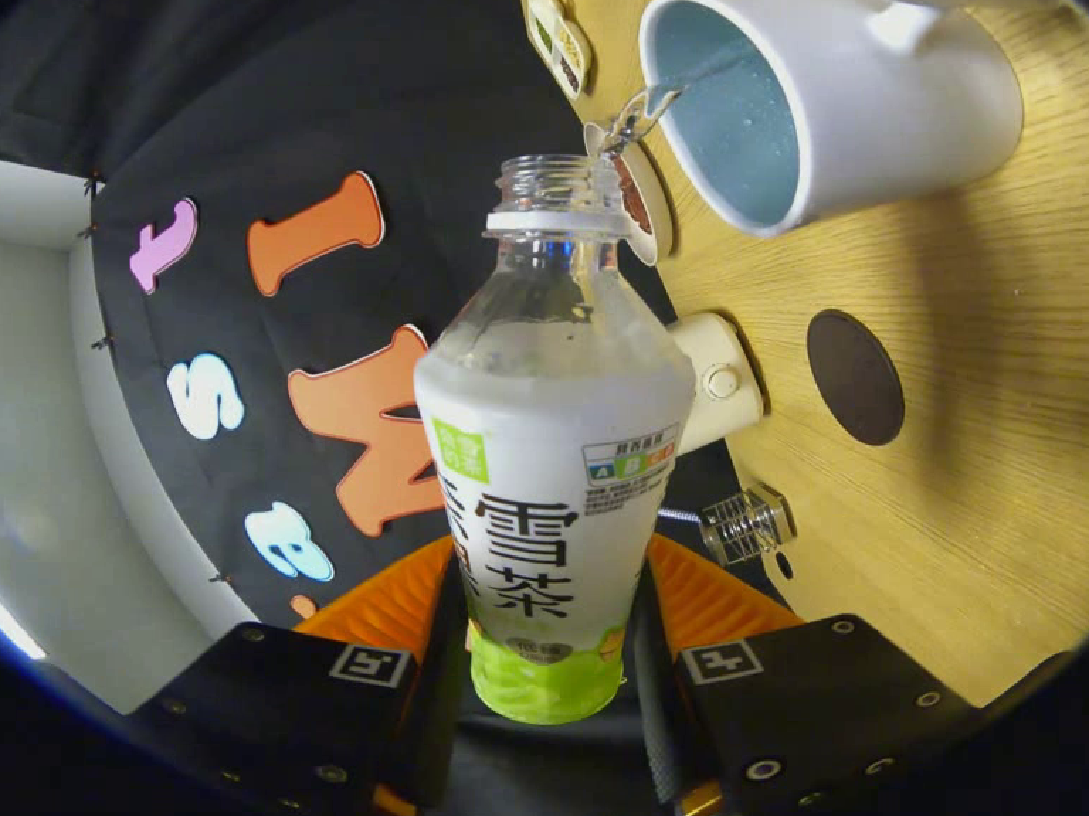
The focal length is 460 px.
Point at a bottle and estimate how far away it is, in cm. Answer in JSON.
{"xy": [553, 383], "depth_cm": 7.7}
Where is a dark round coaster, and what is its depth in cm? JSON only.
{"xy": [850, 361], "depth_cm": 22.5}
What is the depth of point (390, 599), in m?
0.096
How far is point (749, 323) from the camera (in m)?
0.364
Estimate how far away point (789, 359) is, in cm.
31.0
